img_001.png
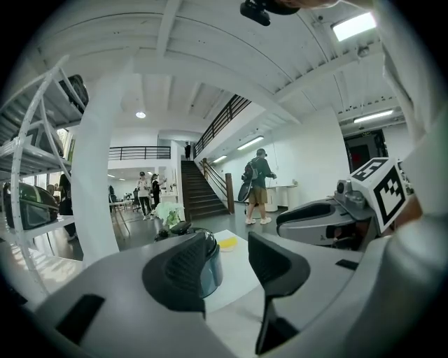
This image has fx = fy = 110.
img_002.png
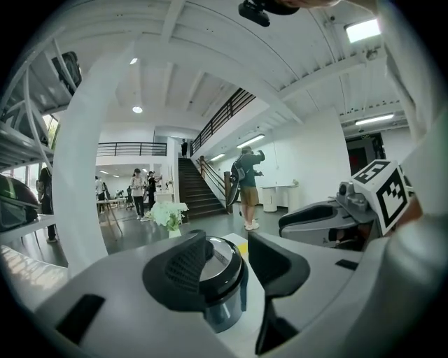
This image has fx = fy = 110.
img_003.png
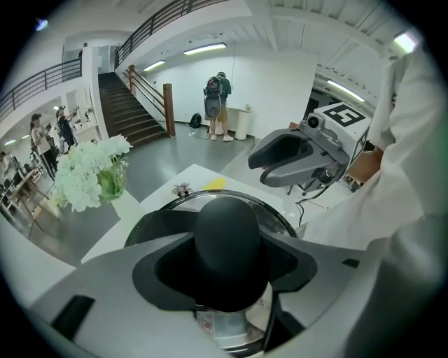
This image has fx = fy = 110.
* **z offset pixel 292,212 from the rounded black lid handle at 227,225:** 4 feet.
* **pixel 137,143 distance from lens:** 6 feet.
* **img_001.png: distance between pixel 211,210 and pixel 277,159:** 9 feet.
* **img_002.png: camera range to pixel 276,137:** 10 feet.
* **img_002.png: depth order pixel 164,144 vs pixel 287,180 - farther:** Pixel 164,144.
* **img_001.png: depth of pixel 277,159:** 10 feet.
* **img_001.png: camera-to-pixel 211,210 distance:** 11 feet.
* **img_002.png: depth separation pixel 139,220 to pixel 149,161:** 9 feet.
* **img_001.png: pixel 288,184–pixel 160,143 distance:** 26 feet.
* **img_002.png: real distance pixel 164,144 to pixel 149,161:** 5 feet.
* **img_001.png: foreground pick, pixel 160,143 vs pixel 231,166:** Pixel 231,166.
